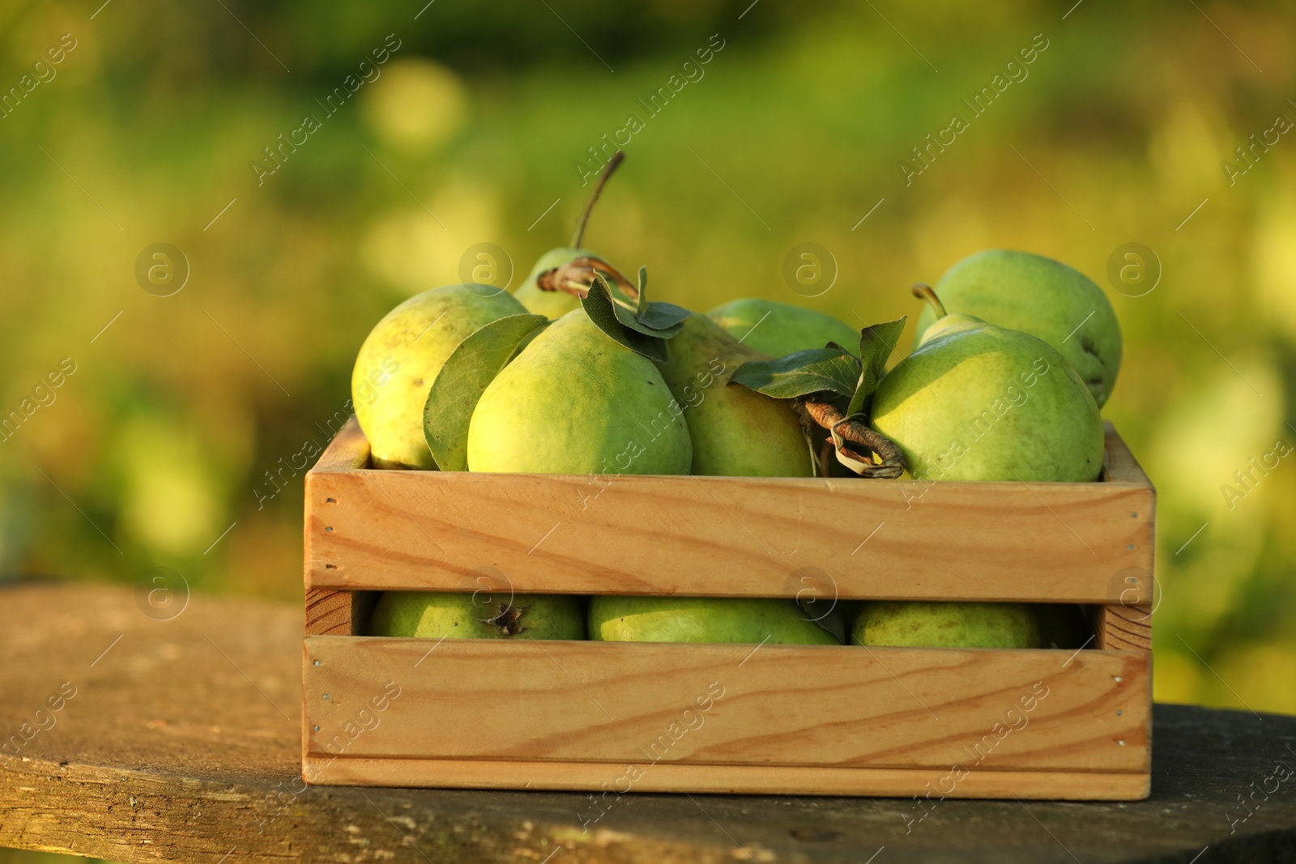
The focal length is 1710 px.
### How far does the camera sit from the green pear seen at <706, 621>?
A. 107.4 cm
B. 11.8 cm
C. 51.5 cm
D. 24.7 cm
C

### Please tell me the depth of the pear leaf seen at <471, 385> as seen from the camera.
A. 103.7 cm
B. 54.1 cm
B

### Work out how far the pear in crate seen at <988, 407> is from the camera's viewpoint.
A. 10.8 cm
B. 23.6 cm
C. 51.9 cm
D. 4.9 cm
C

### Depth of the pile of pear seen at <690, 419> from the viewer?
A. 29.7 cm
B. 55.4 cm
B

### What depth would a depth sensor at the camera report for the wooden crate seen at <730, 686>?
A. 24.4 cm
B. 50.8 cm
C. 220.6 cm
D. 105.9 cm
B

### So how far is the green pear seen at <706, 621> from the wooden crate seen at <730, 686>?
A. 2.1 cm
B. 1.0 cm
A

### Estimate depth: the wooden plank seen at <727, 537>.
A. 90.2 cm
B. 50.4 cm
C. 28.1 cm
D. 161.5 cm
B

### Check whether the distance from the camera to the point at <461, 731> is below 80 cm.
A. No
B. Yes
B

